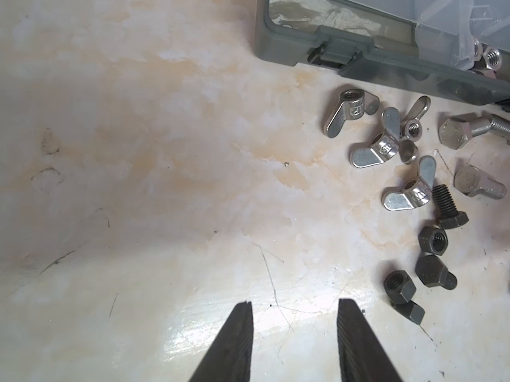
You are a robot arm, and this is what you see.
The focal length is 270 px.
[request] If the wing nuts at column 352, row 110 slid straight toward the gripper, which way would it move across this image, left or right?
[reply] left
[request] If the wing nuts at column 352, row 110 is the target, which direction of camera turn would worsen the aim, left or right?
[reply] left
